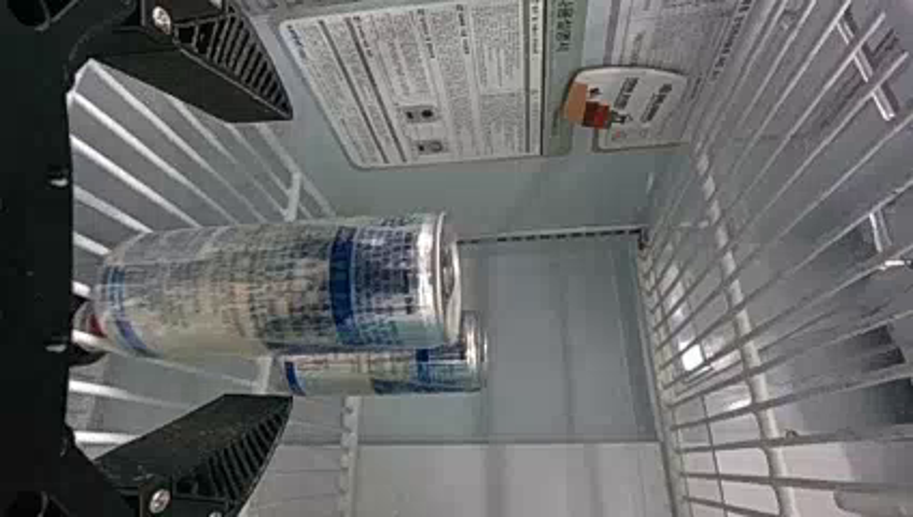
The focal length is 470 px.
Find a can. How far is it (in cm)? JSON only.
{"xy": [255, 289], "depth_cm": 16.5}
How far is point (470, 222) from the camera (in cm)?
43.7
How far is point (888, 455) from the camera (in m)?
0.360
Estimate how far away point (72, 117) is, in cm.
30.7
